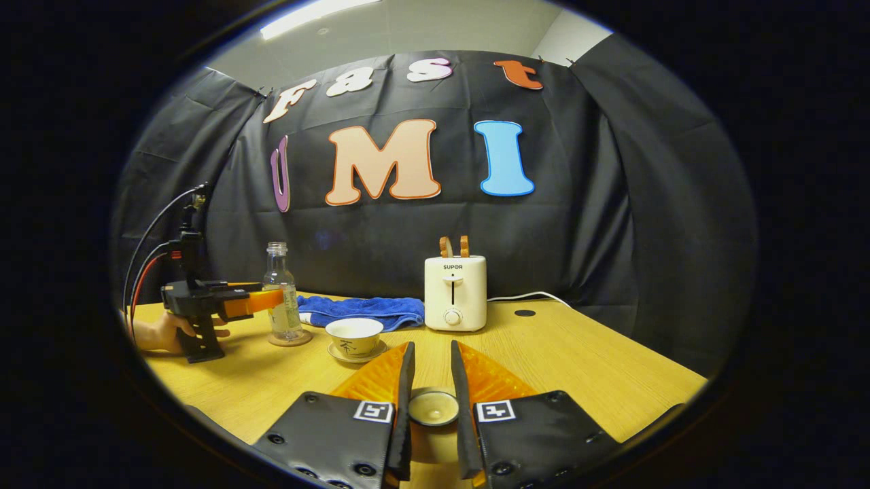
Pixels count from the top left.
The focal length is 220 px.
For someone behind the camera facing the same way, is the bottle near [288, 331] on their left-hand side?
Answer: yes
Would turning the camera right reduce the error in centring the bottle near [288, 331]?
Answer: no
